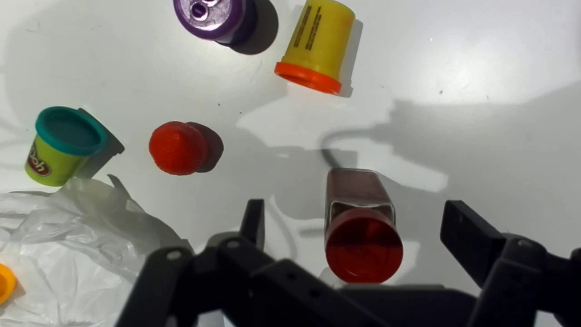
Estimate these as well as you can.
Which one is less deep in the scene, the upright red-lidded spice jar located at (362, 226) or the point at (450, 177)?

Comparing the upright red-lidded spice jar located at (362, 226) with the point at (450, 177), the nearer to the camera is the upright red-lidded spice jar located at (362, 226).

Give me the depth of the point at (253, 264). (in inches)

The distance from the camera to the point at (253, 264) is 4.1 in.

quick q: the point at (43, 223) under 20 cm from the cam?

no

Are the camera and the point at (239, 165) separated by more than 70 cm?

no

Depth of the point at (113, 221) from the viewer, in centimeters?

The camera sees the point at (113, 221) at a depth of 28.2 cm.

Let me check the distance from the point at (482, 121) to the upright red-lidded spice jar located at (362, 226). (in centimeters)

Straight-line distance, the point at (482, 121) to the upright red-lidded spice jar located at (362, 226): 15.6 cm.

